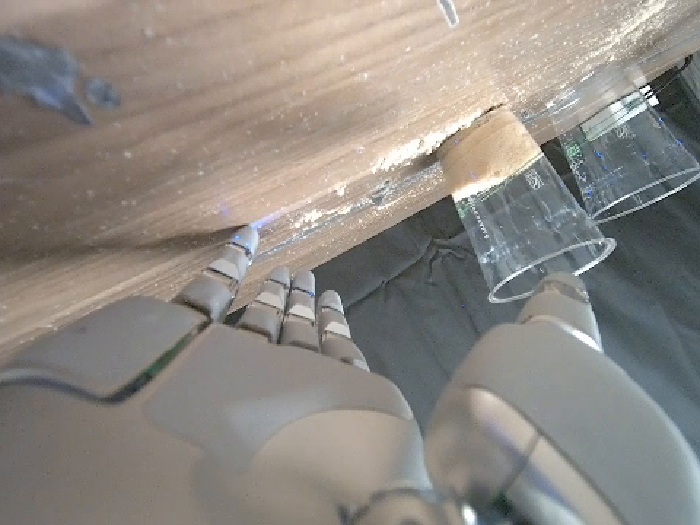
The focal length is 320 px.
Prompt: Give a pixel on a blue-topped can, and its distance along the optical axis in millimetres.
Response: not in view

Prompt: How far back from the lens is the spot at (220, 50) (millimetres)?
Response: roughly 77 mm

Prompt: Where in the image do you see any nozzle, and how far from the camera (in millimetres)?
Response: nozzle not found

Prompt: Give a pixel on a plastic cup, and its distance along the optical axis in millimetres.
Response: (515, 197), 243 mm

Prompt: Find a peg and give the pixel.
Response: not found

